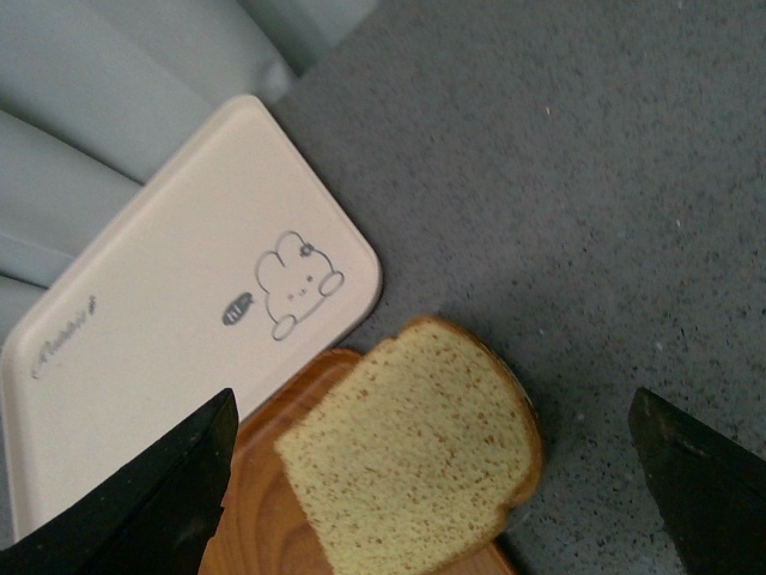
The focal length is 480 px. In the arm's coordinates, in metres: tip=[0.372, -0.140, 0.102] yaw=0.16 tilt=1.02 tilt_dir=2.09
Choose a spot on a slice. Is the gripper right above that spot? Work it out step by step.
Slice: at (413, 458)
Where the gripper would land: (564, 454)
Gap right in the picture: about -0.066 m
Gap up in the picture: about -0.002 m
Picture right, in the arm's axes = (cos(yaw), sin(yaw)) = (cos(0.16), sin(0.16)) = (0.987, 0.159)
Picture up, in the arm's axes = (-sin(yaw), cos(yaw)) = (-0.159, 0.987)
Move = gap right * picture right + gap up * picture up = -0.066 * (0.987, 0.159) + (-0.002) * (-0.159, 0.987) = (-0.065, -0.012) m
Target = tip + move = (0.372, -0.140) + (-0.065, -0.012) = (0.307, -0.152) m
Distance to move = sqrt((-0.065)^2 + (-0.012)^2) = 0.066 m
Lined up (within 0.02 m)? 0.066 >= 0.02, so no
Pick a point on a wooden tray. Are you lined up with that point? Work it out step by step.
Wooden tray: at (265, 538)
Where the gripper would land: (564, 454)
Gap right in the picture: about -0.183 m
Gap up in the picture: about -0.046 m
Picture right, in the arm's axes = (cos(yaw), sin(yaw)) = (cos(0.16), sin(0.16)) = (0.987, 0.159)
Picture up, in the arm's axes = (-sin(yaw), cos(yaw)) = (-0.159, 0.987)
Move = gap right * picture right + gap up * picture up = -0.183 * (0.987, 0.159) + (-0.046) * (-0.159, 0.987) = (-0.173, -0.074) m
Target = tip + move = (0.372, -0.140) + (-0.173, -0.074) = (0.199, -0.214) m
Distance to move = sqrt((-0.173)^2 + (-0.074)^2) = 0.188 m
Lined up (within 0.02 m)? 0.188 >= 0.02, so no
